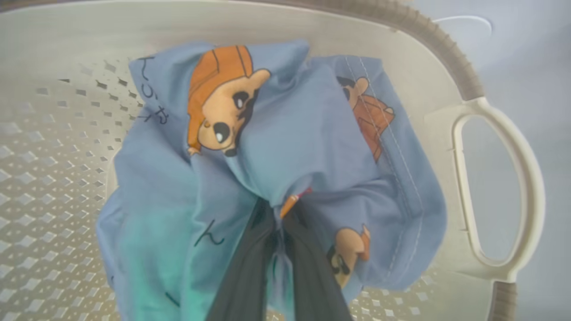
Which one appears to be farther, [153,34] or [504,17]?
[504,17]

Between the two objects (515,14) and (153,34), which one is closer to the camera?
(153,34)

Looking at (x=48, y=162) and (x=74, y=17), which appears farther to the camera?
(x=48, y=162)

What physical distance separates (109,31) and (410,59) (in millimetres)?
168

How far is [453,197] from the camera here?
141 mm

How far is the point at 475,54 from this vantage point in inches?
7.88

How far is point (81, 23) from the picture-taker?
0.098m

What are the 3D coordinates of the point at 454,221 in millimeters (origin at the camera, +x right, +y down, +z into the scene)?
(111, 43, 142)

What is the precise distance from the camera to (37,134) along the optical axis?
11.5 centimetres

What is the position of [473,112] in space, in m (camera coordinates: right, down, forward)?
(0.113, -0.026, 0.128)

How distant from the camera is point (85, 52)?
10.6 cm

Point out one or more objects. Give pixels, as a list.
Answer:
- clothes (285, 147)
- looped side handle (499, 187)
- basket (428, 40)

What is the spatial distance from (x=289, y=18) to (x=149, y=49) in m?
0.080

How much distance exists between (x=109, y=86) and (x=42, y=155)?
55 mm

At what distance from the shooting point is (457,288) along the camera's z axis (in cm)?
13.7

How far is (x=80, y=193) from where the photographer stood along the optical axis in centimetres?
14.8

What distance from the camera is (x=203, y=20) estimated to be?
0.115 m

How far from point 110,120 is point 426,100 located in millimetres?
219
